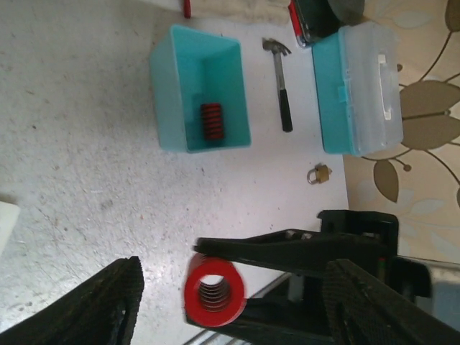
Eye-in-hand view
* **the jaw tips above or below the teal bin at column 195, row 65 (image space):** below
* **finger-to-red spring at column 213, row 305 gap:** 4.7 cm
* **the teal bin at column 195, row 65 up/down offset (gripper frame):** up 4.2 cm
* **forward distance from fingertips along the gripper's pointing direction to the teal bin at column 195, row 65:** 36.7 cm
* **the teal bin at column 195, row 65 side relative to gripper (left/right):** left
